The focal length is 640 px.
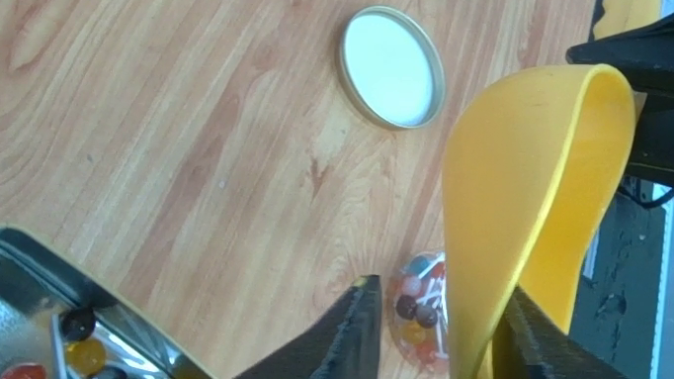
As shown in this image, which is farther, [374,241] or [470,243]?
[374,241]

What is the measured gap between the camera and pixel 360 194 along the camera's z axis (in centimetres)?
40.5

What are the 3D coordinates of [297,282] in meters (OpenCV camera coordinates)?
(-0.020, 0.052, 0.367)

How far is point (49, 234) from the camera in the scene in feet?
1.00

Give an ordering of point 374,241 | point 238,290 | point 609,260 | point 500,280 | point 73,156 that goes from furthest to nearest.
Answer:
point 609,260 > point 374,241 > point 238,290 > point 73,156 > point 500,280

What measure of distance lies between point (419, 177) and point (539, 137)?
0.948ft

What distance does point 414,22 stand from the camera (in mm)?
472

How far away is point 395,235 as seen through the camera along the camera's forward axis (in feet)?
1.35

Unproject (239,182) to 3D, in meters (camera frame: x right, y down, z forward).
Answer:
(-0.051, -0.003, 0.363)

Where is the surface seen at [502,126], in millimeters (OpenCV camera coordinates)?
(42, -16, 160)

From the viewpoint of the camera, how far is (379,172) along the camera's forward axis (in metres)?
0.42

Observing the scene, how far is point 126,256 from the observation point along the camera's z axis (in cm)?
32.1

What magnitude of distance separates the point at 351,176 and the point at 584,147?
0.23 m

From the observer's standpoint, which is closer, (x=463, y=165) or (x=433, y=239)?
(x=463, y=165)

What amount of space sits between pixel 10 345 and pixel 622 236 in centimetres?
47.4

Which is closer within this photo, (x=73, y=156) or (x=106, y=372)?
(x=106, y=372)

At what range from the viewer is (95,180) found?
32.2 centimetres

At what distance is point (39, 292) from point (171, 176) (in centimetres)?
8.2

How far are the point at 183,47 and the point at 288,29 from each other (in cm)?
7.1

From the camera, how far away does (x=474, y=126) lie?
17.0 cm

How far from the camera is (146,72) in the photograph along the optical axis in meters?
0.35

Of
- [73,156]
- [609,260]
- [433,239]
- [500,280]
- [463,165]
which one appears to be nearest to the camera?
[500,280]

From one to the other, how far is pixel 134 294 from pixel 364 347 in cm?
23.1
